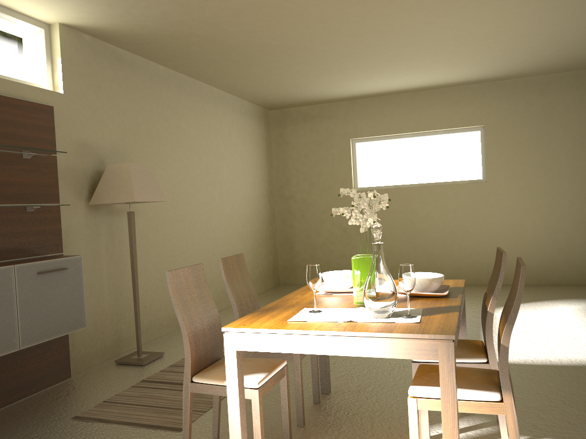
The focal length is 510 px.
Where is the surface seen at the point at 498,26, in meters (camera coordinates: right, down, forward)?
(2.03, -1.91, 5.01)

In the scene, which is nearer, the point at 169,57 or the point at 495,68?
the point at 169,57

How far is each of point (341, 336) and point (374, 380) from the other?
6.08 ft

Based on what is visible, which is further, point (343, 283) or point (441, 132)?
point (441, 132)

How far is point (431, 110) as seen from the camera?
305 inches

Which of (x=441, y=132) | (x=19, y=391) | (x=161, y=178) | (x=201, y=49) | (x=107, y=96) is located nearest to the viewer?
(x=19, y=391)

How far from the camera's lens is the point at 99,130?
4726 mm

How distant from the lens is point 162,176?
5.62 metres

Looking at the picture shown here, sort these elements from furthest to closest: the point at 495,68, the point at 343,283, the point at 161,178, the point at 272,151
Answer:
the point at 272,151 > the point at 495,68 > the point at 161,178 > the point at 343,283

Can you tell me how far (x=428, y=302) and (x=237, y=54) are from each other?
3.82 metres

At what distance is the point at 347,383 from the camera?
12.2 feet

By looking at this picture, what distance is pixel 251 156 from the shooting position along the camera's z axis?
25.8 ft

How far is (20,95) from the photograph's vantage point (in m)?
3.92

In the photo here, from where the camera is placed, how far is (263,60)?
5.74m

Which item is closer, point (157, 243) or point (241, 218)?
point (157, 243)

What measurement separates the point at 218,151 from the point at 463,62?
334 cm

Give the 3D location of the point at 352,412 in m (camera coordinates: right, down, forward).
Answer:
(0.38, 1.22, 3.19)

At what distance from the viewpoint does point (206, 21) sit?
14.7 feet

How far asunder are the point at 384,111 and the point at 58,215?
17.6 feet

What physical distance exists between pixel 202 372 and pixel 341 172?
5964 mm

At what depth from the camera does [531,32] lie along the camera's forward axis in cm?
527

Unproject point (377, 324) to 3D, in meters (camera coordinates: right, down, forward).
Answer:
(0.36, 0.45, 2.17)

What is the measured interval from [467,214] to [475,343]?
503cm
